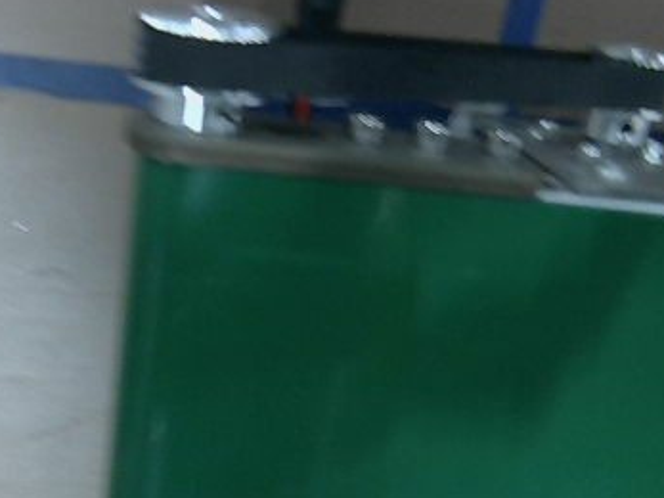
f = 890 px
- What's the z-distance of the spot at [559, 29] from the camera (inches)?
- 9.6 inches
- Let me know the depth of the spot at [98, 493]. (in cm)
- 27.6 centimeters
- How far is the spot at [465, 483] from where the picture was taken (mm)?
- 203 millimeters
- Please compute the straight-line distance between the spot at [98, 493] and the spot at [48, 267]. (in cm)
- 7.9 centimeters
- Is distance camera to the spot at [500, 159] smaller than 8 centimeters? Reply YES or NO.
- NO
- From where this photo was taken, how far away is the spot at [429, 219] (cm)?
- 17.9 centimeters
